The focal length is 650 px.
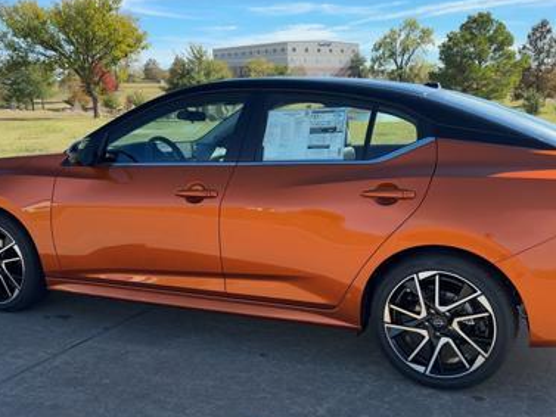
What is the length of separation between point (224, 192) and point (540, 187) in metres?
1.72

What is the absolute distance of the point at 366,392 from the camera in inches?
136

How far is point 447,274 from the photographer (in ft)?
10.9

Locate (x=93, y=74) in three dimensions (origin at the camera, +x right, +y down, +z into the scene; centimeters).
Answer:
(-1454, -1059, 5244)

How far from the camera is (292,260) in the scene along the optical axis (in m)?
3.66

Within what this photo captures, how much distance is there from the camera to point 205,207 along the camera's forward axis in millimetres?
3866

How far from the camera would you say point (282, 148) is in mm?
3796

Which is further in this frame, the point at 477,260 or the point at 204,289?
the point at 204,289

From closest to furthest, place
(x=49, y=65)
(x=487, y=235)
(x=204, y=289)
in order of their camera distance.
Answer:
(x=487, y=235)
(x=204, y=289)
(x=49, y=65)

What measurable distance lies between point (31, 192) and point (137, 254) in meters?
0.96

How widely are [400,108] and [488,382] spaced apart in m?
1.59

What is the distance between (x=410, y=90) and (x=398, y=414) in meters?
1.79

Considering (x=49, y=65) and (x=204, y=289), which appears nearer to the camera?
(x=204, y=289)

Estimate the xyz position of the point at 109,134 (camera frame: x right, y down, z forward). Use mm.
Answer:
(-1101, -482, 4338)

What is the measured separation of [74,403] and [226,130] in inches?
69.4

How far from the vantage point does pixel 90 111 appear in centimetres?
6877

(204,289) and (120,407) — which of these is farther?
(204,289)

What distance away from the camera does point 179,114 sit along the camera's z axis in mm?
4229

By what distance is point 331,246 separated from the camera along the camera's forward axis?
3543mm

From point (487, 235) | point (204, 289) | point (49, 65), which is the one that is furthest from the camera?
point (49, 65)

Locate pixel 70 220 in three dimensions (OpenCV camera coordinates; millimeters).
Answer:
(-1374, 79, 4372)

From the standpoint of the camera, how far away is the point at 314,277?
3.63 metres

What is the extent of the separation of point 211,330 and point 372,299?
1290mm
